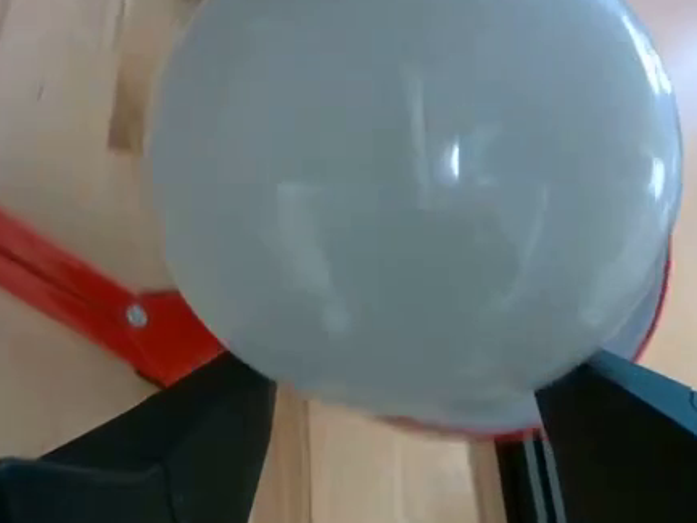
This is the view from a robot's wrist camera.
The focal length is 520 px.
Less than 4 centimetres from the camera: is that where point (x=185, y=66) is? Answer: No
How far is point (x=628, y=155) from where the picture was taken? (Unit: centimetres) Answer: About 7.4 centimetres
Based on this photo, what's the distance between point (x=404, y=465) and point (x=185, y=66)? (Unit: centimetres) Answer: About 20.1 centimetres
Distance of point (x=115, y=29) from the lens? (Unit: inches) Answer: About 10.0 inches
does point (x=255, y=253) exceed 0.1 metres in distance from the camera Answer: No
